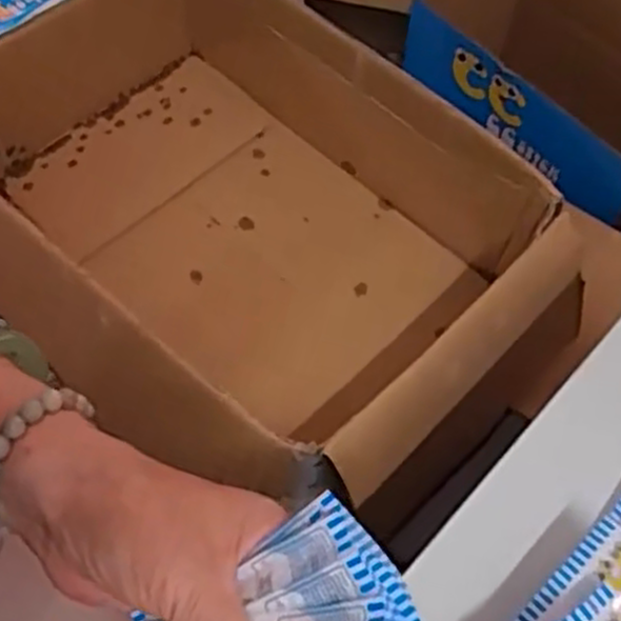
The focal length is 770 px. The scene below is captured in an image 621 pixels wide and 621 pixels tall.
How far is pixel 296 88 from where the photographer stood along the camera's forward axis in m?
0.752

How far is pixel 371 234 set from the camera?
28.60 inches

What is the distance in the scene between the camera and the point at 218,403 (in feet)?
1.653

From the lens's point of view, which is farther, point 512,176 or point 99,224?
point 99,224

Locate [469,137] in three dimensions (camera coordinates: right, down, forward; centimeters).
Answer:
(12.5, -13.9, 61.3)

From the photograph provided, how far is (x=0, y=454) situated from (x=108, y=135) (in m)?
0.523

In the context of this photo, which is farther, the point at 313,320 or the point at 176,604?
the point at 313,320

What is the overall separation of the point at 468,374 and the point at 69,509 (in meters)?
0.341

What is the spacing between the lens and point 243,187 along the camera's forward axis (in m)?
0.750

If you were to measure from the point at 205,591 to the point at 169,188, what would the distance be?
530mm

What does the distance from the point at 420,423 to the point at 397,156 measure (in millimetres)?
269

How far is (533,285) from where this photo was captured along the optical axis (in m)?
0.574

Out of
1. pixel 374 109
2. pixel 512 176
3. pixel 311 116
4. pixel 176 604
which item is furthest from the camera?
pixel 311 116

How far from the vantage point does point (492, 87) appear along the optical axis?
2.551 ft

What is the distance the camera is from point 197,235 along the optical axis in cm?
73.0

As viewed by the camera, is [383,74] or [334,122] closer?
[383,74]

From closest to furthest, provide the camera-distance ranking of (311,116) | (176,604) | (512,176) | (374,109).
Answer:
1. (176,604)
2. (512,176)
3. (374,109)
4. (311,116)

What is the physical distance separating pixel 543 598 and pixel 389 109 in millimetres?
437

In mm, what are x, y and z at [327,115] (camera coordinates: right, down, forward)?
(16, -192, 740)

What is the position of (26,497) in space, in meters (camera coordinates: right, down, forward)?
(-0.110, 0.071, 0.300)

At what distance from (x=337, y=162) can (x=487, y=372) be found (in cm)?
29.0

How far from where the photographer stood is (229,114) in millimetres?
782

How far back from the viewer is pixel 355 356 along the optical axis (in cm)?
68.4
